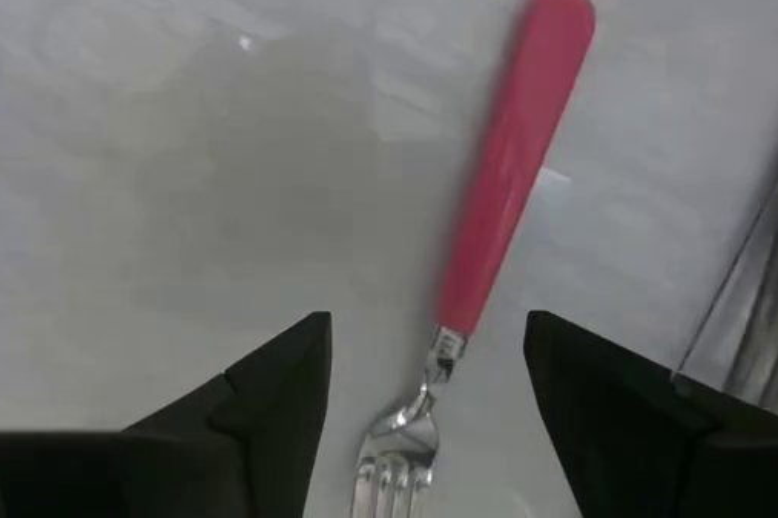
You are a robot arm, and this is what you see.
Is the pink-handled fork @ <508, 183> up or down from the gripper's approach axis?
up
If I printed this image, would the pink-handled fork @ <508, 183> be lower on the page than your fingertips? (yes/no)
no
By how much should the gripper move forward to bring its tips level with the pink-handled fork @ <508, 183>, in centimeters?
3.6 cm
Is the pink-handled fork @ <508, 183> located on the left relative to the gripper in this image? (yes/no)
no
